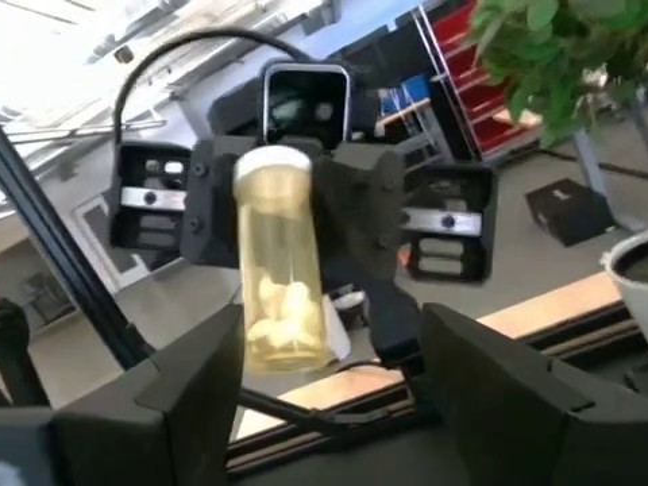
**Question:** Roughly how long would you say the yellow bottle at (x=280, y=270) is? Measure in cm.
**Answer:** 6.7 cm

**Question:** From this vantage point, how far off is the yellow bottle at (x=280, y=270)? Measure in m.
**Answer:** 0.121 m

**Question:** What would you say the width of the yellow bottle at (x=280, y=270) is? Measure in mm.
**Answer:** 22 mm

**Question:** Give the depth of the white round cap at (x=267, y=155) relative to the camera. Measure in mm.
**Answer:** 134 mm

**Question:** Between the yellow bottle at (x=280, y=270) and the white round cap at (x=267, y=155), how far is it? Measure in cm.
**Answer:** 3.7 cm

